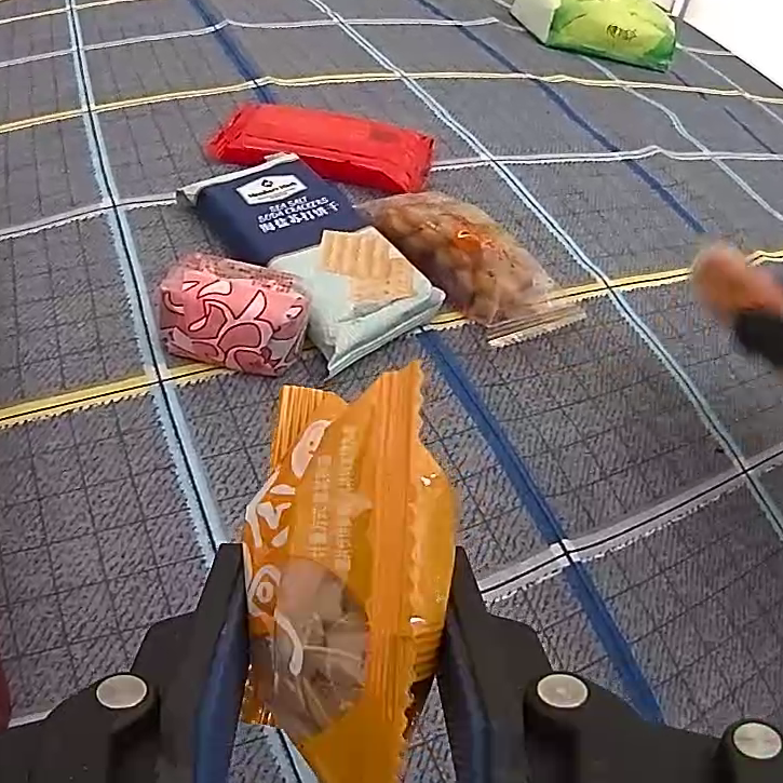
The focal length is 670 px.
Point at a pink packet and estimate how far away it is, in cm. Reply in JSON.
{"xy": [231, 315], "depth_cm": 22.0}
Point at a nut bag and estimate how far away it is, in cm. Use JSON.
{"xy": [461, 256], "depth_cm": 27.0}
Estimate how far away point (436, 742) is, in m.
0.167
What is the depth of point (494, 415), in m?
0.241
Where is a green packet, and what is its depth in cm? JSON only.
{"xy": [596, 8], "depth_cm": 47.3}
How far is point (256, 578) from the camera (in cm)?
10.0
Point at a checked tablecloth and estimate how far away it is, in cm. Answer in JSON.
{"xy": [618, 504], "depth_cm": 22.2}
